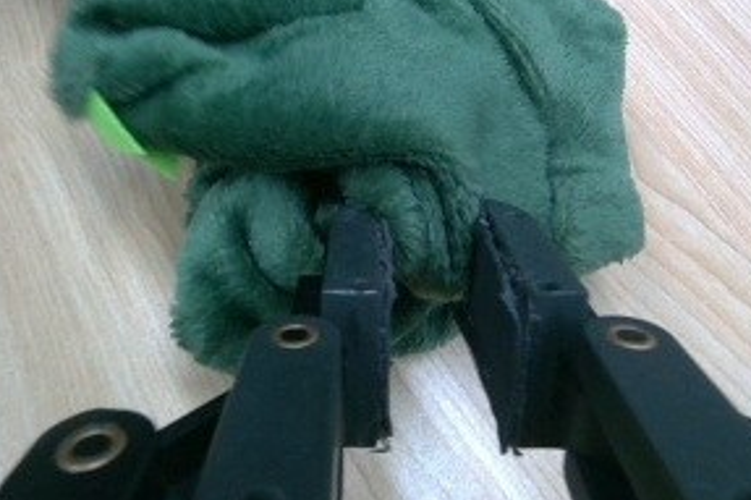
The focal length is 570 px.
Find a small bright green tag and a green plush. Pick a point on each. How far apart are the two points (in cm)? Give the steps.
Small bright green tag: at (103, 119), depth: about 12.0 cm
Green plush: at (357, 45), depth: about 11.8 cm
Offset in the image plane: about 5.6 cm
Depth offset = 12.0 - 11.8 = 0.2 cm
Total distance = sqrt(offset in the image plane^2 + depth offset^2) = sqrt(5.6^2 + 0.2^2) = 5.6 cm
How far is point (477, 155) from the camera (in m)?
0.098
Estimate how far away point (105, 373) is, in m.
0.133
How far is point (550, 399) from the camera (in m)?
0.076
